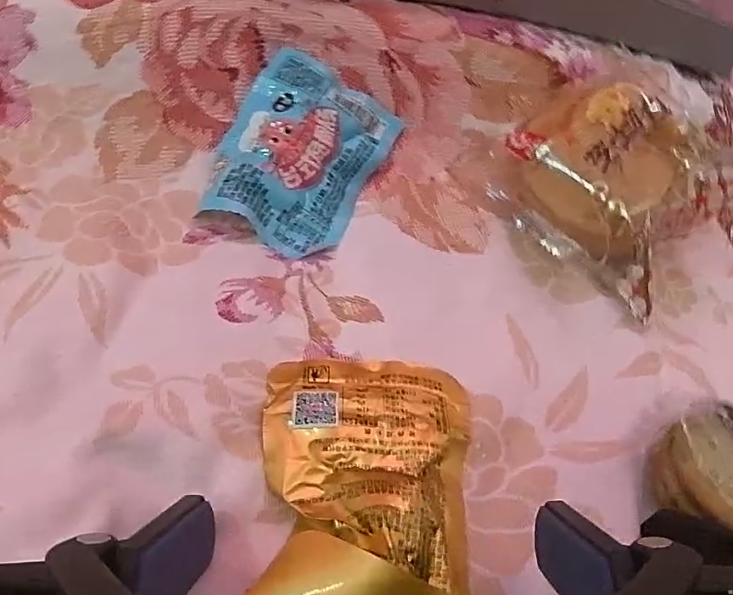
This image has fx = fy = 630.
> 8 cm: is the crumpled gold snack packet farther than that from the camera? Reply YES or NO. It may not be in the frame, in which case answer 'absent'.
YES.
> what is distance between the spot at x=358, y=106 and the blue packet at pixel x=299, y=152
Tell me briefly. It may not be in the frame, in which case answer 'absent'.
My estimate is 3.9 cm.
> I'd like the distance from the camera to the cake at pixel x=719, y=476. Tell me briefly. It may not be in the frame, in which case answer 'absent'.
About 16.1 cm from the camera.
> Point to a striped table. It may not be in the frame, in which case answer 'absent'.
absent
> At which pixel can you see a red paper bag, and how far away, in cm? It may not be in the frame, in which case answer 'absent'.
absent
> Range to the spot at x=181, y=149? Tell me briefly.
I'd say 24.5 cm.
